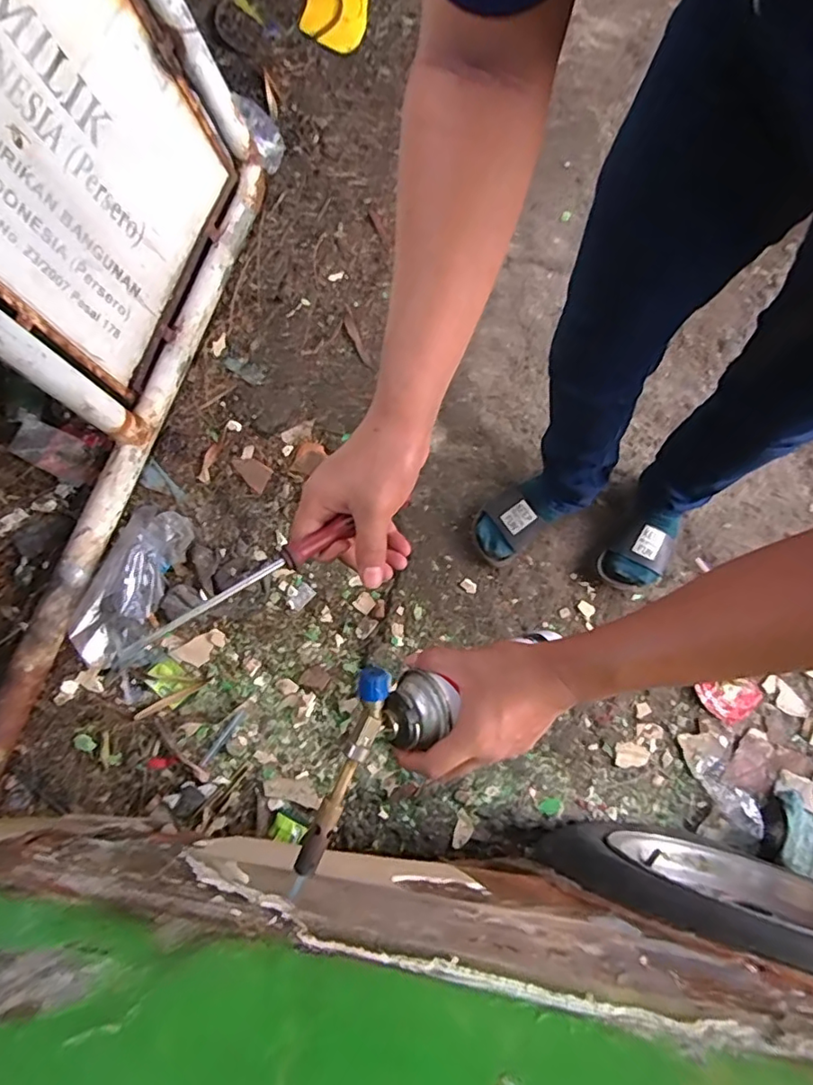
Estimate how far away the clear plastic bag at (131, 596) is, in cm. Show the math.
Opposite edges: (169, 511), (88, 667)
Real span ~ 31.2 cm
Apparent span = sqrt((169 - 88)**2 + (667 - 511)**2) = 176 px
Focal length ~ 560 px
Distance = focal length * real span / apparent span = 560 * 31.2 / 176 = 99.3 cm
